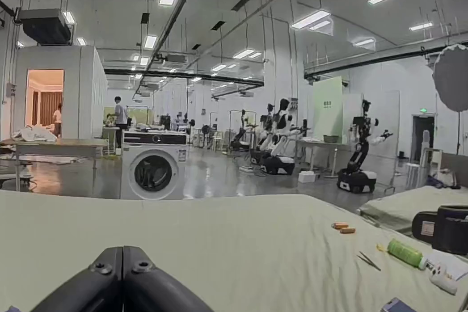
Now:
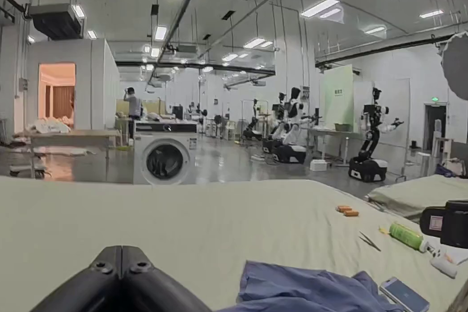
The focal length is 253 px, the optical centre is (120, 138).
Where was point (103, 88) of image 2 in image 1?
[91, 96]
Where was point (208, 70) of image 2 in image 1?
[197, 80]
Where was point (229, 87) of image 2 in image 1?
[217, 97]
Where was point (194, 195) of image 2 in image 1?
[189, 210]
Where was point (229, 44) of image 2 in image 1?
[218, 54]
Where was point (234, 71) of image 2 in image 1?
[222, 82]
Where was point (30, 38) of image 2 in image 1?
[19, 43]
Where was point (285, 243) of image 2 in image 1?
[284, 265]
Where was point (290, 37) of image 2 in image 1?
[280, 49]
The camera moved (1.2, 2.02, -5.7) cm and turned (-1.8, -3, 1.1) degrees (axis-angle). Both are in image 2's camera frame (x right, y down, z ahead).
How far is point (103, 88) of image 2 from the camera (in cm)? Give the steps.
Same point in image 1: (91, 96)
Lens distortion: small
Without the rotation = (91, 96) rotated by (1.8, 3, -1.1) degrees = (103, 88)
Parallax in x = 103 - 103 = 0 px, too small to triangulate
Depth ≈ 721.6 cm
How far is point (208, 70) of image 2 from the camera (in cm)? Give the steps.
Same point in image 1: (197, 80)
Lens distortion: too large to triangulate
Depth ≈ 833.8 cm
